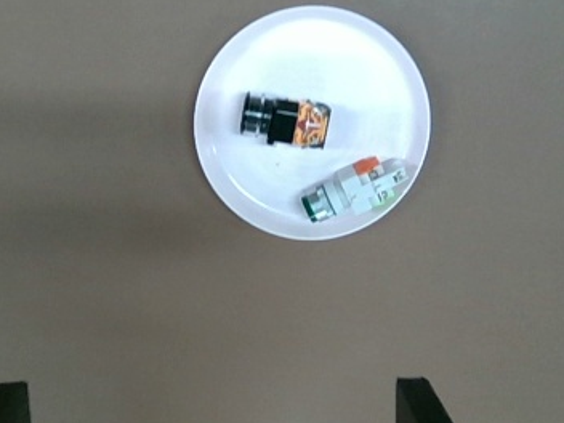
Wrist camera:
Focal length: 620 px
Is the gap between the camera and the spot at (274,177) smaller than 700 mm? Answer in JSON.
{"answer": true}
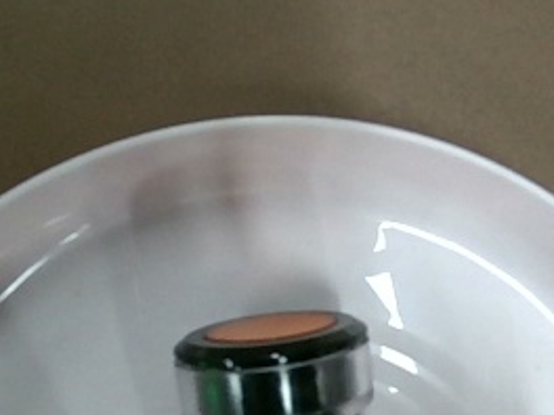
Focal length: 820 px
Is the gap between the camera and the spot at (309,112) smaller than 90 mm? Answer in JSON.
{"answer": false}
